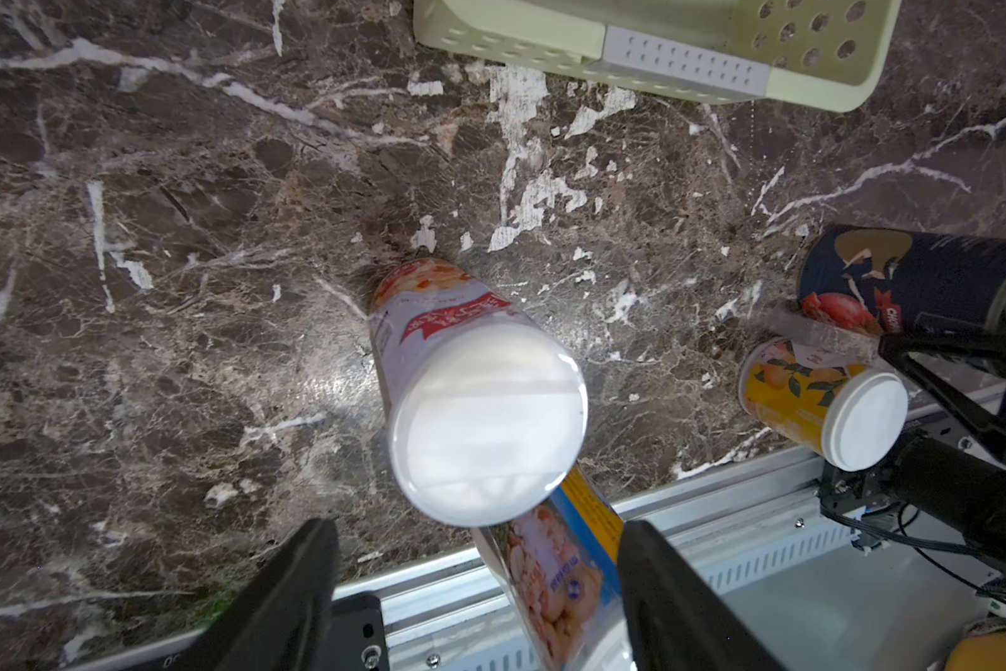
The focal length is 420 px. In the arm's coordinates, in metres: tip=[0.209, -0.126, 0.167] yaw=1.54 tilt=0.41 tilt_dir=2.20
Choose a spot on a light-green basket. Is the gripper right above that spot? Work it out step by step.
Light-green basket: at (699, 12)
Where the gripper would land: (439, 456)
Gap right in the picture ≈ 0.187 m
Gap up in the picture ≈ 0.171 m
Picture right, in the arm's axes = (cos(yaw), sin(yaw)) = (cos(1.54), sin(1.54)) = (0.031, 1.000)
Picture up, in the arm's axes = (-sin(yaw), cos(yaw)) = (-1.000, 0.031)
Move = gap right × picture right + gap up × picture up = 0.187 × (0.031, 1.000) + 0.171 × (-1.000, 0.031) = (-0.165, 0.192) m
Goal = tip + move = (0.209, -0.126) + (-0.165, 0.192) = (0.044, 0.066) m
Length of the move = √((-0.165)² + 0.192²) = 0.253 m
Lined up (within 0.02 m)? 0.253 ≥ 0.02, so no
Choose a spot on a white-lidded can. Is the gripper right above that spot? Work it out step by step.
White-lidded can: at (485, 393)
Where the gripper would land: (439, 456)
Gap right in the picture ≈ 0.013 m
Gap up in the picture ≈ 0.017 m
Picture right, in the arm's axes = (cos(yaw), sin(yaw)) = (cos(1.54), sin(1.54)) = (0.031, 1.000)
Picture up, in the arm's axes = (-sin(yaw), cos(yaw)) = (-1.000, 0.031)
Move = gap right × picture right + gap up × picture up = 0.013 × (0.031, 1.000) + 0.017 × (-1.000, 0.031) = (-0.017, 0.014) m
Goal = tip + move = (0.209, -0.126) + (-0.017, 0.014) = (0.192, -0.112) m
Length of the move = √((-0.017)² + 0.014²) = 0.022 m
Lined up (within 0.02 m)? 0.022 ≥ 0.02, so no
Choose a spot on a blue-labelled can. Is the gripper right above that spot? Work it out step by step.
Blue-labelled can: at (883, 280)
Where the gripper would land: (439, 456)
Gap right in the picture ≈ 0.318 m
Gap up in the picture ≈ 0.022 m
Picture right, in the arm's axes = (cos(yaw), sin(yaw)) = (cos(1.54), sin(1.54)) = (0.031, 1.000)
Picture up, in the arm's axes = (-sin(yaw), cos(yaw)) = (-1.000, 0.031)
Move = gap right × picture right + gap up × picture up = 0.318 × (0.031, 1.000) + 0.022 × (-1.000, 0.031) = (-0.012, 0.319) m
Goal = tip + move = (0.209, -0.126) + (-0.012, 0.319) = (0.197, 0.193) m
Length of the move = √((-0.012)² + 0.319²) = 0.319 m
Lined up (within 0.02 m)? 0.319 ≥ 0.02, so no
